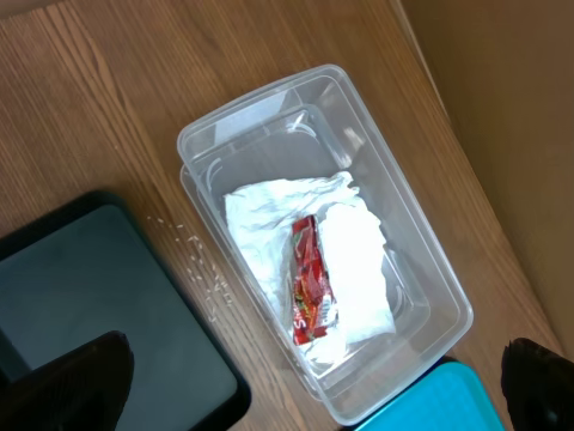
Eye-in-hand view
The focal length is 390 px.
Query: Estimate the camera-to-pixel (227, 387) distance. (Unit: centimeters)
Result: about 42.8 cm
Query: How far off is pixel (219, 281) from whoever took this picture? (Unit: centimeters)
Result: about 44.2 cm
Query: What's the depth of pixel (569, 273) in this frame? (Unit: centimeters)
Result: about 48.3 cm
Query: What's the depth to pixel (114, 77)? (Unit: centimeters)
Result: about 43.8 cm
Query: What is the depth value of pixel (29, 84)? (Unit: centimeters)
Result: about 41.7 cm
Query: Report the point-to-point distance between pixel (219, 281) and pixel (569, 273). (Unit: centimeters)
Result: about 45.3 cm
